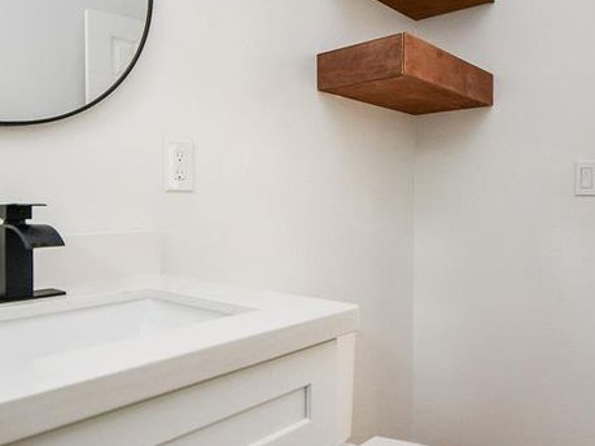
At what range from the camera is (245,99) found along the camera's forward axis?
1.44 metres

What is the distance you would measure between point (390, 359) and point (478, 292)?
38 centimetres

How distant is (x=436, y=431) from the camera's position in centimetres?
204

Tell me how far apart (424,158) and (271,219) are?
2.56 feet

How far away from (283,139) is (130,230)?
520 mm

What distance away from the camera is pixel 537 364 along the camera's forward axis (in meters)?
1.82

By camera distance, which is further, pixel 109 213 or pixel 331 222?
pixel 331 222

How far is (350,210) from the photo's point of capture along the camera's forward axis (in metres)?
1.77

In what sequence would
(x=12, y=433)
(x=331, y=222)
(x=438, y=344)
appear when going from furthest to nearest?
1. (x=438, y=344)
2. (x=331, y=222)
3. (x=12, y=433)

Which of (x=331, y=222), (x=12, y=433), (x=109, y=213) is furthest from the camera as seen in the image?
(x=331, y=222)

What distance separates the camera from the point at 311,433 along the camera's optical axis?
79cm

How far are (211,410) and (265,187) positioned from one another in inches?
35.4

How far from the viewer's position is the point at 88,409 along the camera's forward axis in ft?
1.71

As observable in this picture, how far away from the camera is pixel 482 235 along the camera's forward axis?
191 centimetres

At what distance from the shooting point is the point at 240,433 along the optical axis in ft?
2.28

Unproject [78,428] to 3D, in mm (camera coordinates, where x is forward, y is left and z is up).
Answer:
(537, 198, -186)

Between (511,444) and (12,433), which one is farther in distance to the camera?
(511,444)

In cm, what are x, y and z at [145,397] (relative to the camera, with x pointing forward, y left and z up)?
(57, 15, -17)

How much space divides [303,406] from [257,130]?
844 millimetres

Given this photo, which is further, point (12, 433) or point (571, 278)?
point (571, 278)

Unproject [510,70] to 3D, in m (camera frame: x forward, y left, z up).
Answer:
(1.84, -0.70, 0.50)

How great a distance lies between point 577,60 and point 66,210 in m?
1.49

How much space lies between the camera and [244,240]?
1.45m
